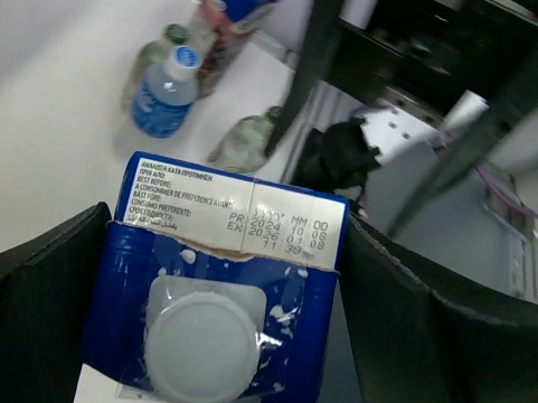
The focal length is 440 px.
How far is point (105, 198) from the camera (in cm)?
55.7
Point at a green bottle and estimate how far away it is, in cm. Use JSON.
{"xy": [154, 48], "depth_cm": 51.7}
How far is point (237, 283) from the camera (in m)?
0.126
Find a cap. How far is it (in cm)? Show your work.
Position in the image: (201, 356)
Endpoints: (144, 351), (258, 351)
Apparent span = 258 - 144 = 114 px
Real span ≈ 2.7 cm
Distance from the camera = focal length × real span / apparent span = 440 × 2.7 / 114 = 10.4 cm
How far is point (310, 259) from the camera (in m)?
0.129
